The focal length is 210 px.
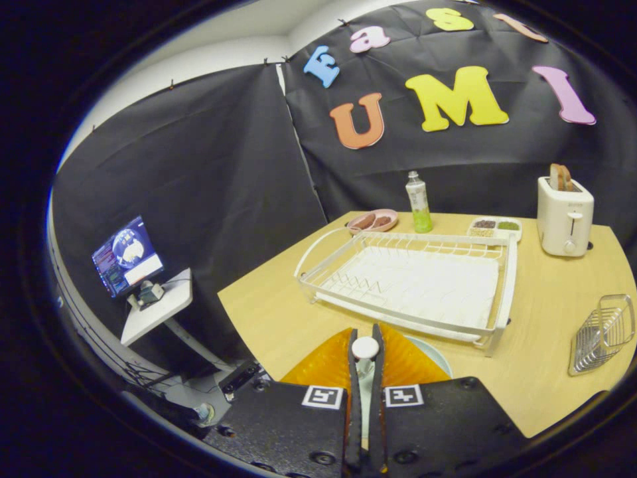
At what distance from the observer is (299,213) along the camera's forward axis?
1183mm

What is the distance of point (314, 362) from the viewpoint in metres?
0.09

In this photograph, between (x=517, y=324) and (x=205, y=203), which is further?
(x=205, y=203)

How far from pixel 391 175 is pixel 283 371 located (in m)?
0.89

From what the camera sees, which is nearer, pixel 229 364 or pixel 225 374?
pixel 225 374

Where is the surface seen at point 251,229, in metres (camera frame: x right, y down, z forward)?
(-0.349, -0.057, 1.059)

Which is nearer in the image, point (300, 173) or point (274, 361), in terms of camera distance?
point (274, 361)

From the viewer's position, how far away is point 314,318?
1.318 ft

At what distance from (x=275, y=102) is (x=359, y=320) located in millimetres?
1280

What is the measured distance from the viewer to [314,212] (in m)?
1.23

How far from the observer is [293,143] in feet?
3.58

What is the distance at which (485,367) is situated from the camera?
0.16 metres

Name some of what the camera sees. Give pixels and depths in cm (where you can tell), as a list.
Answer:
- pink bowl (371, 222): 81.2 cm
- white spoon (364, 348): 9.9 cm
- pale wooden table (553, 372)
- white wire dish rack (417, 282)
- pale round plate (434, 353): 20.2 cm
- small divided white tray (495, 228): 46.7 cm

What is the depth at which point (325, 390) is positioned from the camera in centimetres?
6.2

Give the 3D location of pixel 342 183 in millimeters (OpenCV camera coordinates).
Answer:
(118, -335, 1090)

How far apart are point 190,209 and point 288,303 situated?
76.3 centimetres

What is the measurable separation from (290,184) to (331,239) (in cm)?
52.0

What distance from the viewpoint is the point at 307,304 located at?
17.97 inches
